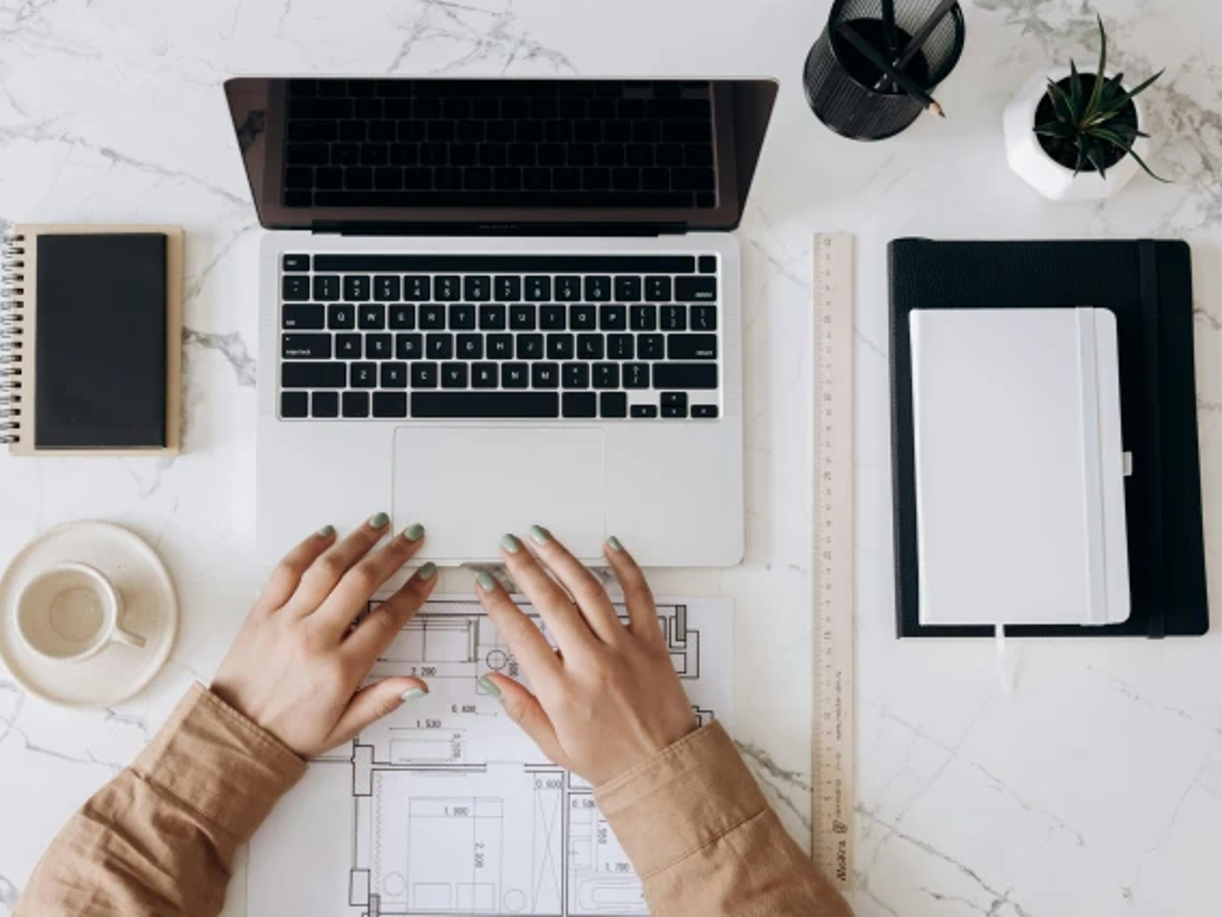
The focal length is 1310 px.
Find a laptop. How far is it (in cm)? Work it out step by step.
Position in the image: (504, 311)
Opposite edges: (254, 207), (741, 401)
Size in pixels = √((741 - 254)² + (401 - 207)²) = 524 px
Real size ≈ 32.8 cm
Distance from the camera = focal length × real size / size in pixels = 1310 × 32.8 / 524 = 82.0 cm
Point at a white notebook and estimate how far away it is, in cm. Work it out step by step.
Position in the image: (1018, 468)
Opposite edges: (1007, 311), (1029, 623)
Size in pixels = √((1029 - 1007)² + (623 - 311)²) = 313 px
Real size ≈ 19.5 cm
Distance from the camera = focal length × real size / size in pixels = 1310 × 19.5 / 313 = 81.6 cm
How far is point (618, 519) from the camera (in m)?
0.82
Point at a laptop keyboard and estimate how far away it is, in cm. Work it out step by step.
Position in the image: (502, 336)
Opposite edges: (282, 336), (717, 336)
Size in pixels = 717 - 282 = 435 px
Real size ≈ 27.4 cm
Distance from the camera = focal length × real size / size in pixels = 1310 × 27.4 / 435 = 82.5 cm
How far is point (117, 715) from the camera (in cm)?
83.2
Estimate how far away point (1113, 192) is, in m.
0.85
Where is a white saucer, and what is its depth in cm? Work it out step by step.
Position in the image: (136, 616)
Opposite edges: (57, 702), (128, 530)
Size in pixels = √((128 - 57)² + (702 - 530)²) = 186 px
Real size ≈ 11.8 cm
Distance from the camera = focal length × real size / size in pixels = 1310 × 11.8 / 186 = 83.1 cm
